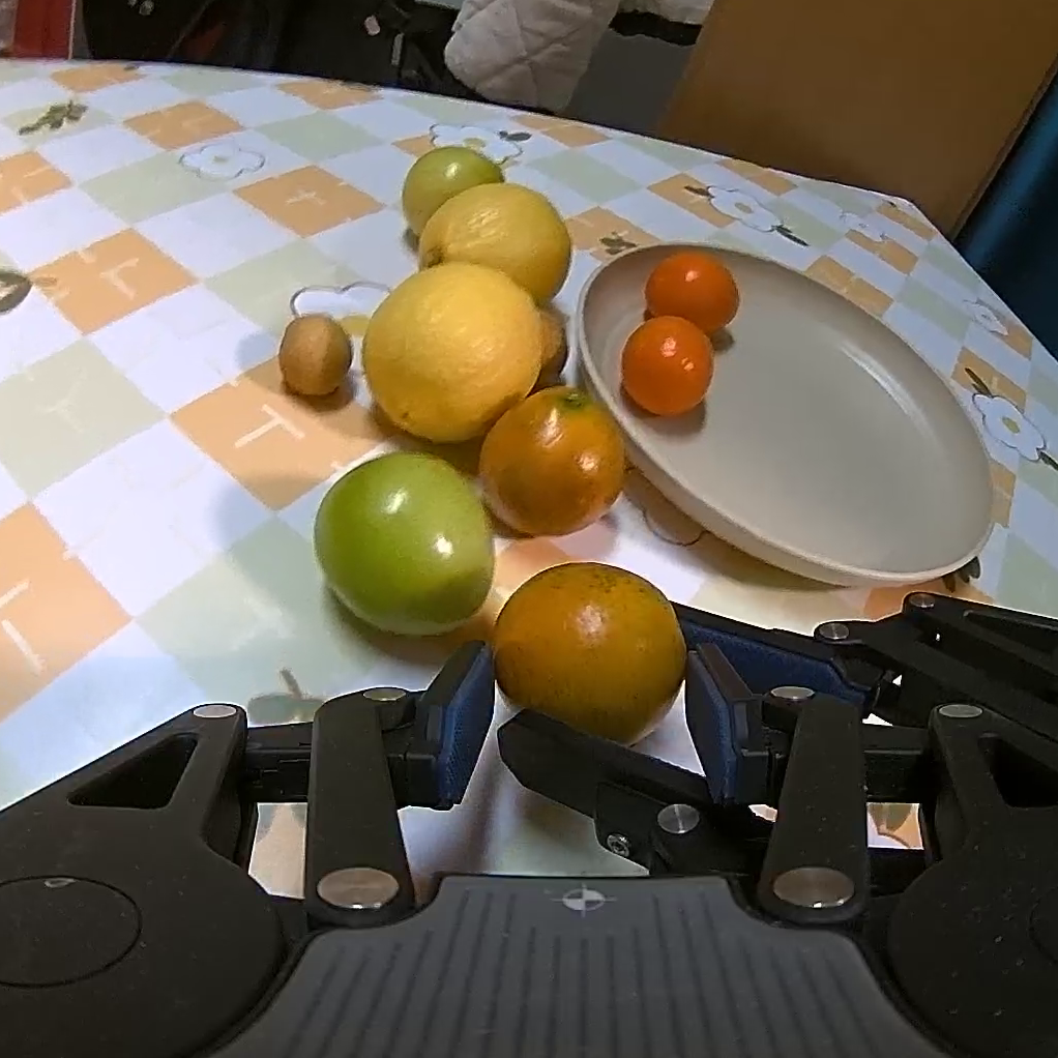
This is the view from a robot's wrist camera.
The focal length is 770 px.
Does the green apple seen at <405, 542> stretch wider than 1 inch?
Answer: yes
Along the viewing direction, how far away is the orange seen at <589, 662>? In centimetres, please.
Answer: 14.5 centimetres
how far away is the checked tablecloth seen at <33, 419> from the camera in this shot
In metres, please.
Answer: 0.202 metres
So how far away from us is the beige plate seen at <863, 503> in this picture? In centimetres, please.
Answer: 30.2 centimetres
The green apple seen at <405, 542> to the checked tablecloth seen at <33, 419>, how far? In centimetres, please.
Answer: 14.1 centimetres
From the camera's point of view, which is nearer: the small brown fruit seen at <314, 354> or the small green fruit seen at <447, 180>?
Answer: the small brown fruit
